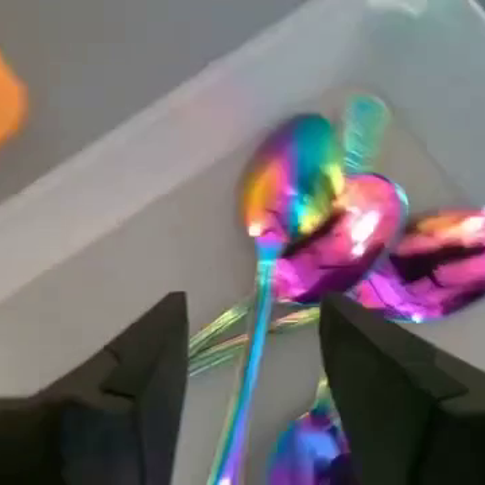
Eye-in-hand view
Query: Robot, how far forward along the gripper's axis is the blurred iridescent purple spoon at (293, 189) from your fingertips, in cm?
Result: About 8cm
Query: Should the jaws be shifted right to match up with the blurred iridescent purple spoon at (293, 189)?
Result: Yes
